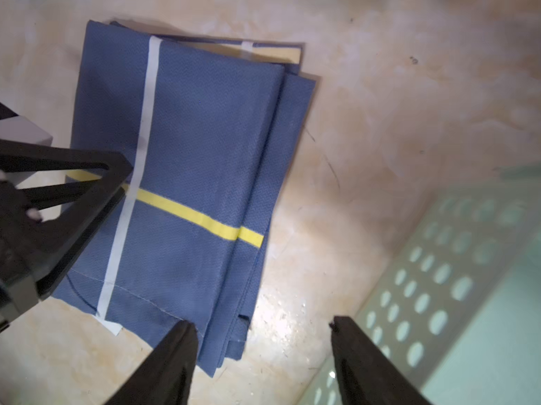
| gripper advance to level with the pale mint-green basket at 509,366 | 0.023m |
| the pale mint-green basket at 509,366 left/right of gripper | right |
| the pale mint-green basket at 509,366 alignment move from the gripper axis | 0.148m right / 0.054m down |
